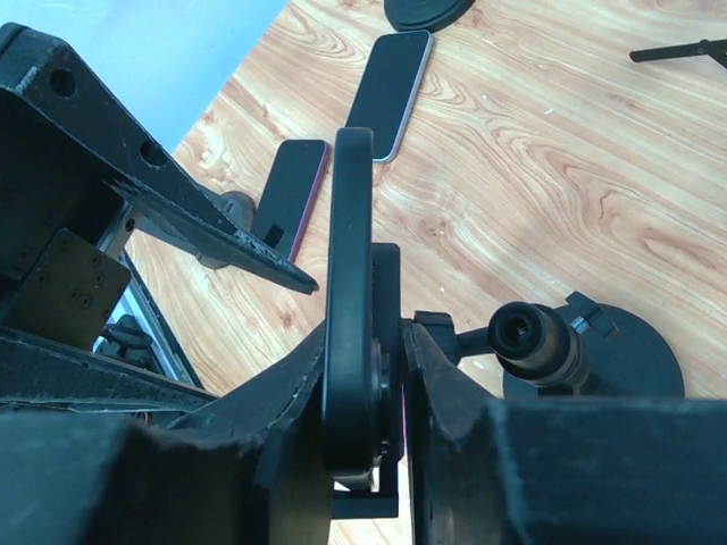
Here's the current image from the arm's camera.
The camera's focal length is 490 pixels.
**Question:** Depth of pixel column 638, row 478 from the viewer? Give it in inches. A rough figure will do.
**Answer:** 1

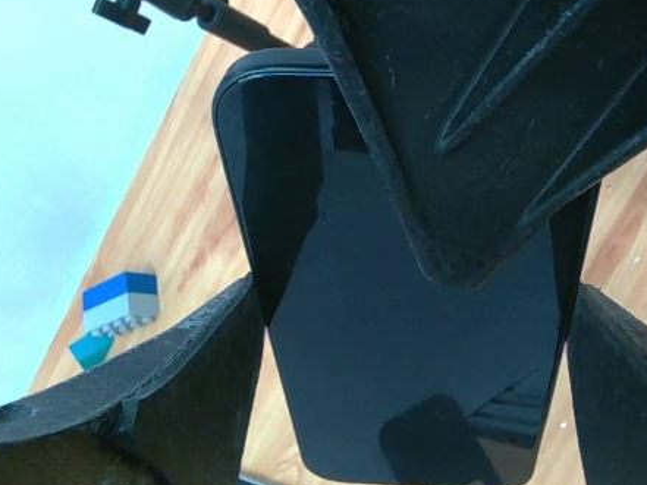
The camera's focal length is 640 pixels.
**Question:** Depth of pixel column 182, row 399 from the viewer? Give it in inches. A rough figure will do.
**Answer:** 4

